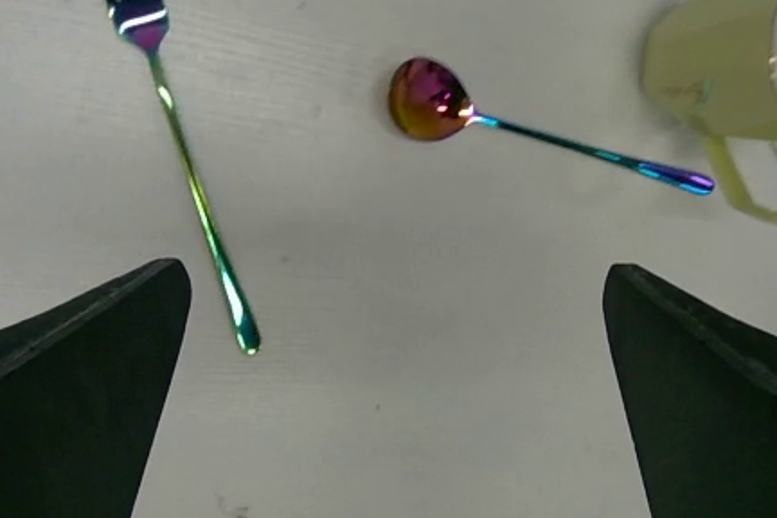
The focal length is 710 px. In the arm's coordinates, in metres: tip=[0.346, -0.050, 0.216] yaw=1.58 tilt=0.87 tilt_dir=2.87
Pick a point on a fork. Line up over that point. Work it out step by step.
Fork: pixel (139, 17)
Spot straight below the gripper: (280, 203)
Error right in the image ≈ -0.062 m
Error up in the image ≈ 0.085 m
Image right, in the arm's axes = (cos(yaw), sin(yaw)) = (cos(1.58), sin(1.58)) = (-0.009, 1.000)
Image up, in the arm's axes = (-sin(yaw), cos(yaw)) = (-1.000, -0.009)
Move = error right · image right + error up · image up = -0.062 · (-0.009, 1.000) + 0.085 · (-1.000, -0.009) = (-0.084, -0.063) m
New position = tip + move = (0.346, -0.050) + (-0.084, -0.063) = (0.262, -0.113) m
Length of the move = √((-0.084)² + (-0.063)²) = 0.105 m
Lined up before the move (within 0.02 m)? 0.105 ≥ 0.02, so no
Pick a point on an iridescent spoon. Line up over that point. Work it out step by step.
Iridescent spoon: pixel (432, 107)
Spot straight below the gripper: (280, 203)
Error right in the image ≈ 0.068 m
Error up in the image ≈ 0.046 m
Image right, in the arm's axes = (cos(yaw), sin(yaw)) = (cos(1.58), sin(1.58)) = (-0.009, 1.000)
Image up, in the arm's axes = (-sin(yaw), cos(yaw)) = (-1.000, -0.009)
Move = error right · image right + error up · image up = 0.068 · (-0.009, 1.000) + 0.046 · (-1.000, -0.009) = (-0.047, 0.068) m
New position = tip + move = (0.346, -0.050) + (-0.047, 0.068) = (0.299, 0.018) m
Length of the move = √((-0.047)² + 0.068²) = 0.083 m
Lined up before the move (within 0.02 m)? 0.083 ≥ 0.02, so no
